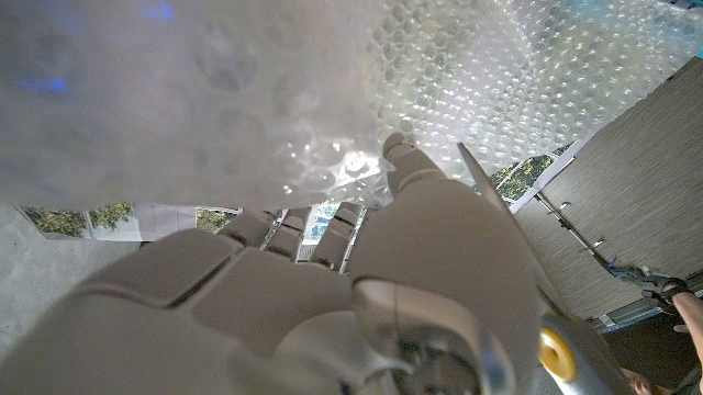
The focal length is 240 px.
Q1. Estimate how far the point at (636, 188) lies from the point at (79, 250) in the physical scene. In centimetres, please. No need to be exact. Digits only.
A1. 268

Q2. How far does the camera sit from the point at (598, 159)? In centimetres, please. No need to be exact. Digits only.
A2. 152

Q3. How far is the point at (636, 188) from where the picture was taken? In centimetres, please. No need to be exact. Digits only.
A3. 137

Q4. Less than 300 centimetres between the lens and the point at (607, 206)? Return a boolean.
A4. true

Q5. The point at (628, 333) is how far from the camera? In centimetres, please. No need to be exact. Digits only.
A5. 139

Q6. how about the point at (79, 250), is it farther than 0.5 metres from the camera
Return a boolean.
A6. true

